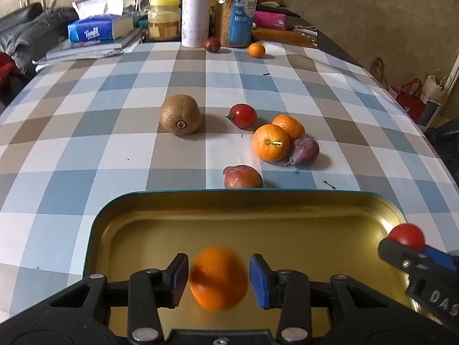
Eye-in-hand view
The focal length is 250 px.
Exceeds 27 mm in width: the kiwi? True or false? True.
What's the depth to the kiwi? 277 mm.
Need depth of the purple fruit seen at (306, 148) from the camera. 273 mm.
